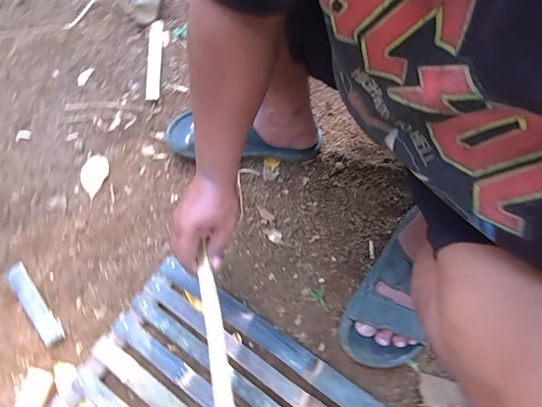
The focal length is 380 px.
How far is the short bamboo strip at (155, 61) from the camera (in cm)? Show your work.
Endpoints: (157, 20), (151, 102)
True size ≈ 18.3 cm
Size in the image = √((157 − 151)² + (102 − 20)²) = 82 px
Distance = focal length × true size / size in the image = 380 × 18.3 / 82 = 84.8 cm
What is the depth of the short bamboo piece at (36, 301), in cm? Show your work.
Endpoints: (11, 266), (57, 342)
True size ≈ 14.1 cm
Size in the image = √((57 − 11)² + (342 − 266)²) = 89 px
Distance = focal length × true size / size in the image = 380 × 14.1 / 89 = 60.2 cm
